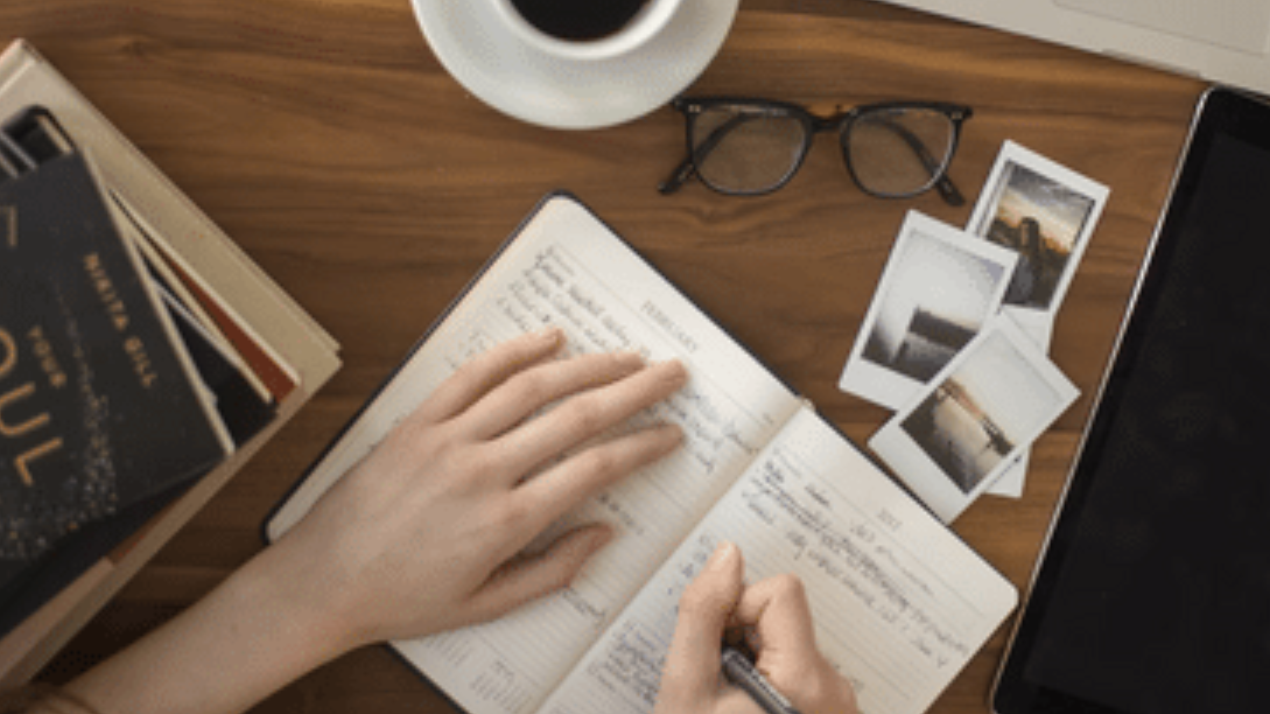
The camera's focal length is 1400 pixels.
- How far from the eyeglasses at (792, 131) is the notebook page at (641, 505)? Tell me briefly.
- Best guess: 19.9 cm.
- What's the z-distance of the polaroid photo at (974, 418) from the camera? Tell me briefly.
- Looks like 70.2 cm.
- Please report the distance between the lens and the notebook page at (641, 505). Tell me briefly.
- Somewhere near 68.6 cm.
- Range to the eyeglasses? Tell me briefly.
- The eyeglasses sits about 69.1 cm away.
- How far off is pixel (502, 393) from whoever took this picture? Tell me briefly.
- Close to 65.3 cm.
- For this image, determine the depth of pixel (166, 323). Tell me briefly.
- I'd estimate 55.7 cm.
